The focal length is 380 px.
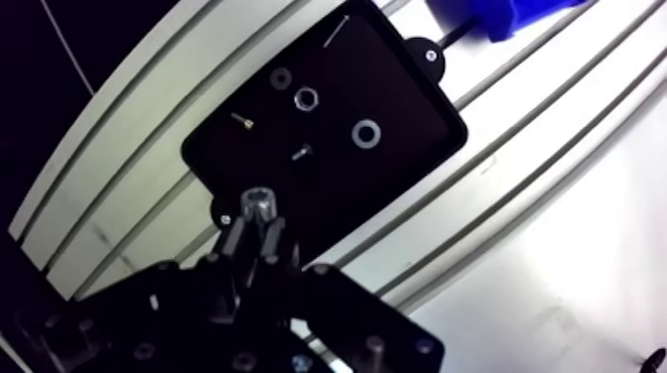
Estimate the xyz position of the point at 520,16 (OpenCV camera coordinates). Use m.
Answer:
(0.154, -0.145, 0.253)

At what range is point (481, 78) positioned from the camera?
297 mm

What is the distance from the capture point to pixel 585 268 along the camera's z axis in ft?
1.121

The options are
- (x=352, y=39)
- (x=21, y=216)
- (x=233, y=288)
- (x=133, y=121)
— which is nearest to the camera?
(x=233, y=288)

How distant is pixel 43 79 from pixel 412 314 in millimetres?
1359

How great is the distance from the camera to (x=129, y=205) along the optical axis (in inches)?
13.11

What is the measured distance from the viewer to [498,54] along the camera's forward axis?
0.291m

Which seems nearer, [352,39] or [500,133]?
[352,39]

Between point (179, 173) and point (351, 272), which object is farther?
point (351, 272)

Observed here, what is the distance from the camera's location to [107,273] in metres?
0.357

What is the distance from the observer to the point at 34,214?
1.123 ft

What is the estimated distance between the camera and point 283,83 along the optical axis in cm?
29.6

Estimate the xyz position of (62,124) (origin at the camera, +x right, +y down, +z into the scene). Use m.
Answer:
(-0.984, -0.267, 1.129)

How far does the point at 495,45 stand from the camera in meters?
0.288

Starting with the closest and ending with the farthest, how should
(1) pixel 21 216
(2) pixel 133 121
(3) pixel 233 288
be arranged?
(3) pixel 233 288 → (2) pixel 133 121 → (1) pixel 21 216

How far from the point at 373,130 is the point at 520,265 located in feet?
0.651

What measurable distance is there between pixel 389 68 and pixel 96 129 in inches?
10.94

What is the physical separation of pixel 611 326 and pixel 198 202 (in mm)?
507

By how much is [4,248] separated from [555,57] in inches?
46.17

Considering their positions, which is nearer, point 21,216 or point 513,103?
point 513,103

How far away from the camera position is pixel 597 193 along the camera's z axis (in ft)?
1.046

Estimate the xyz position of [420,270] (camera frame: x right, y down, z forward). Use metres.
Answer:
(0.087, 0.070, 0.352)

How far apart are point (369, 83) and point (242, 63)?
106 mm
